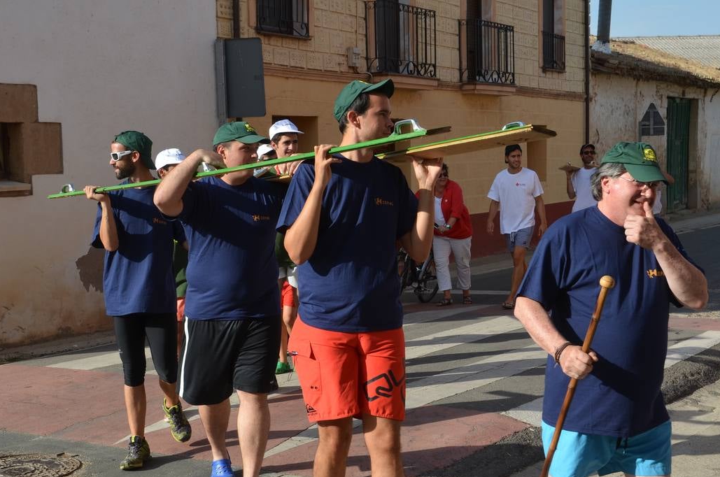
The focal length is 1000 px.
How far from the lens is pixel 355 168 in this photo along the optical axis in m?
4.04

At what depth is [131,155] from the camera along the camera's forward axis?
554 cm

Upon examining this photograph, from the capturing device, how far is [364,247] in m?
4.01

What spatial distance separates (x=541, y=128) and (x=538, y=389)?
3768 mm

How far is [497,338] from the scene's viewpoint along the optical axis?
920 cm

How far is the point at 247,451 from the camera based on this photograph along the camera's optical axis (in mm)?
4753

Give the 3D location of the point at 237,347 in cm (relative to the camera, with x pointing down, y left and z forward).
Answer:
(53, 59, 488)

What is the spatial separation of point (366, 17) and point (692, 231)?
392 inches

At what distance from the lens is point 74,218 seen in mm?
10752

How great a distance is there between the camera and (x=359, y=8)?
48.6ft

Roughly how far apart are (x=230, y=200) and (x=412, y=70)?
1112cm

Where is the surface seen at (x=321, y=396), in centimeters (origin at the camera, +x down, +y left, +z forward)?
(63, 15, 398)

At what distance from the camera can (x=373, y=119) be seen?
399cm

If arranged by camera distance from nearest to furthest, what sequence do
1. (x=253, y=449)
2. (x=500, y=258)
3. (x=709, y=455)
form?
(x=253, y=449), (x=709, y=455), (x=500, y=258)

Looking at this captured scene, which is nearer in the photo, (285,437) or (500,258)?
(285,437)

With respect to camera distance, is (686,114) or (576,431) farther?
(686,114)

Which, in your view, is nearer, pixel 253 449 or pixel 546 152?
pixel 253 449

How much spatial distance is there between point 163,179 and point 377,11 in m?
11.0

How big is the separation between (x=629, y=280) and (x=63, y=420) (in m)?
4.53

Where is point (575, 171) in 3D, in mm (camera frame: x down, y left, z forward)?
(-798, -2572, 11842)

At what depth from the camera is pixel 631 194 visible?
133 inches

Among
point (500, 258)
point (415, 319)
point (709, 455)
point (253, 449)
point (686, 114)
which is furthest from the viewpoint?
point (686, 114)

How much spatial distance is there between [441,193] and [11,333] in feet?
16.3
